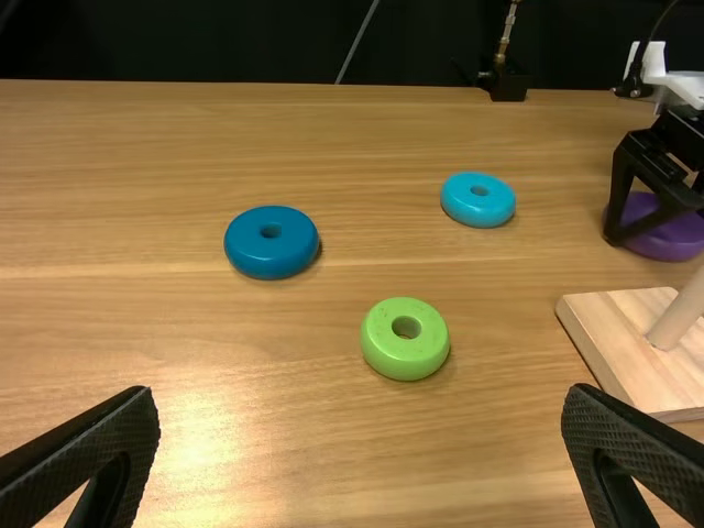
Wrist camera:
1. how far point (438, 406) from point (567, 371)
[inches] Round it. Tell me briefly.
The straight-line distance between point (438, 406) and point (567, 371) is 3 inches.
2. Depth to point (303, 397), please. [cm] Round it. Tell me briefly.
From the viewpoint of this photo, point (303, 397) is 23 centimeters away.
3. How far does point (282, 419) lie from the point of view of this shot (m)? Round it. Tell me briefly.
From the lens, point (282, 419) is about 0.22 meters away.
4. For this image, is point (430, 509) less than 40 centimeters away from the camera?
Yep
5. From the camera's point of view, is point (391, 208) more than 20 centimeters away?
Yep
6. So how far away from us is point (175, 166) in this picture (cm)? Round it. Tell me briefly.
In camera coordinates, point (175, 166) has a depth of 40 centimeters.
